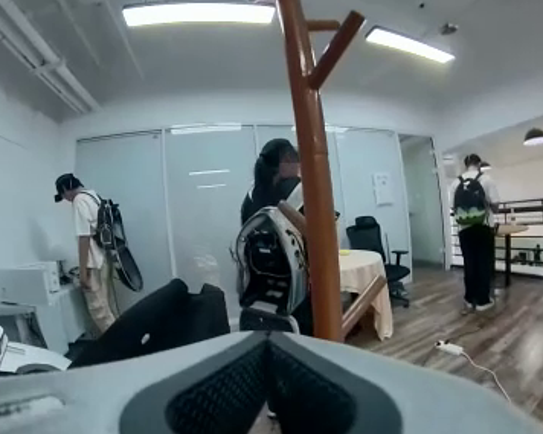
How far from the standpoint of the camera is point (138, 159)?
89.90 inches

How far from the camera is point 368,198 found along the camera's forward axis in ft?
9.640

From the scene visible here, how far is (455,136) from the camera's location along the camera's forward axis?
3.038 metres

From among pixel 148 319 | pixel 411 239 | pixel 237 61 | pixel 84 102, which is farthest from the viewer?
pixel 411 239

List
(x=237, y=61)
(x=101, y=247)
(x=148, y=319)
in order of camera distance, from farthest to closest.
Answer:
(x=237, y=61) > (x=101, y=247) > (x=148, y=319)

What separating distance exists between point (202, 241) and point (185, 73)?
1993 mm

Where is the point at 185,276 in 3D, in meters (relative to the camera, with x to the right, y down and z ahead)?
(-0.956, 0.663, 2.423)

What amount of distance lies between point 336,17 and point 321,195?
10.308 feet

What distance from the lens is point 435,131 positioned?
3.339m

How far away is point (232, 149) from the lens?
2540 mm

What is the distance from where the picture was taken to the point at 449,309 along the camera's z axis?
2036 millimetres

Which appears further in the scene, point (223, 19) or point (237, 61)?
point (237, 61)

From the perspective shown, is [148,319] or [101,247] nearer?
[148,319]

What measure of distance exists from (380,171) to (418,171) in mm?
993

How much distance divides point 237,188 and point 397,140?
246.3 cm

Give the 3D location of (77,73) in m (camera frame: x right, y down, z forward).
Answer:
(-2.380, -1.764, 2.036)

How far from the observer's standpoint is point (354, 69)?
2801 mm

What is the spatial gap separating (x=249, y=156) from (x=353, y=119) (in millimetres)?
1552

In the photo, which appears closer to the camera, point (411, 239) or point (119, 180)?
point (119, 180)

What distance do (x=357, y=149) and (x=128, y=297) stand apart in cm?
332.2

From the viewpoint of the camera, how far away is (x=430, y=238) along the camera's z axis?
3456 millimetres

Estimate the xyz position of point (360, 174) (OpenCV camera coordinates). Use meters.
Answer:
(1.186, -0.567, 2.923)

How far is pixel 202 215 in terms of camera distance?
2.460m
